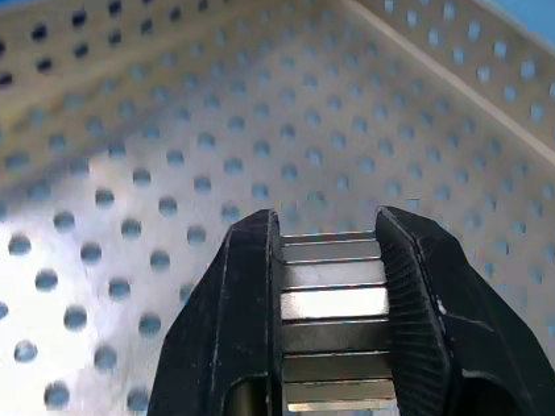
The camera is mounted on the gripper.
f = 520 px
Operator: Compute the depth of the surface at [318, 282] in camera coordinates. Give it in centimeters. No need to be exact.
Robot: 8 cm
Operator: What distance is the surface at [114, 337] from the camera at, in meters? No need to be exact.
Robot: 0.15 m
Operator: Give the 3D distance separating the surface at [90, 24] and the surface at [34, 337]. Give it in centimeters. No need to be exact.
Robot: 11 cm
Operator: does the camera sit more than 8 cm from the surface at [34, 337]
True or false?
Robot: true
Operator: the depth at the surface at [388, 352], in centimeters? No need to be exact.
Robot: 8 cm
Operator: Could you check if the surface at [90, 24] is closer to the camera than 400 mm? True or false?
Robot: true
